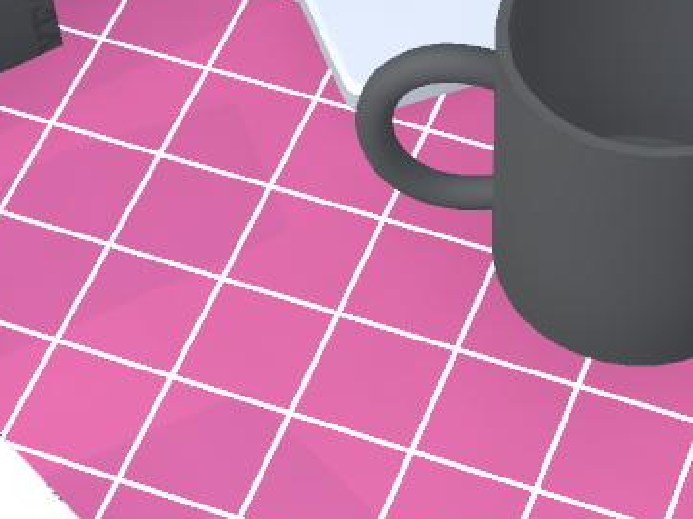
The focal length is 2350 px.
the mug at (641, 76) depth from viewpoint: 65.3 centimeters
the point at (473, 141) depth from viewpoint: 68.0 centimeters
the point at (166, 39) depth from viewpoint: 70.8 centimeters
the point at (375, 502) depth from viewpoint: 61.0 centimeters
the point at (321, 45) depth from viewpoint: 69.8 centimeters
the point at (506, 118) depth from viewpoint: 58.9 centimeters
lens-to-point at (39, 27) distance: 69.7 centimeters
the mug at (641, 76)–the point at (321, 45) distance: 10.1 centimeters
